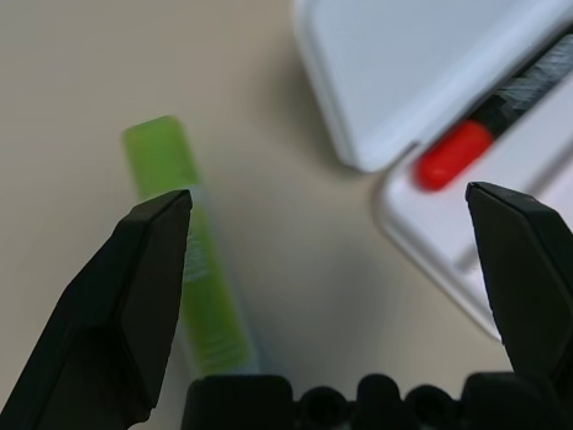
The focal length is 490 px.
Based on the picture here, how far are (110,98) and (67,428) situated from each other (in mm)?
164

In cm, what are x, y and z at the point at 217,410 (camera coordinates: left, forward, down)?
(0.9, 6.5, 2.5)

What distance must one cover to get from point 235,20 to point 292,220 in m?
0.100

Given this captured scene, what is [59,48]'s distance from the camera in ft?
0.702

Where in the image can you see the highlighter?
(188, 272)

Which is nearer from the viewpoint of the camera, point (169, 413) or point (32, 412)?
point (32, 412)

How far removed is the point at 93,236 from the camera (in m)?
0.192

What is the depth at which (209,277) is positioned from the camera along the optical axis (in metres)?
0.186

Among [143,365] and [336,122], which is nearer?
[143,365]

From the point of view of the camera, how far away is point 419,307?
188 millimetres

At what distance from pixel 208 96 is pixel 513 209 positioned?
147mm

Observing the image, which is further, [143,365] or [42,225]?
[42,225]

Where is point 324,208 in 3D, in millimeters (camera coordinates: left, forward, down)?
(-15, 198, -3)

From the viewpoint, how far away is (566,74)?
0.680 feet

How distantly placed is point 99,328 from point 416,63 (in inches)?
5.97

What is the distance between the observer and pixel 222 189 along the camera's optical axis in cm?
19.8

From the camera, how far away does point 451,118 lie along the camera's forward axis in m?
0.206

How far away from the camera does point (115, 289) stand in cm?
8.5
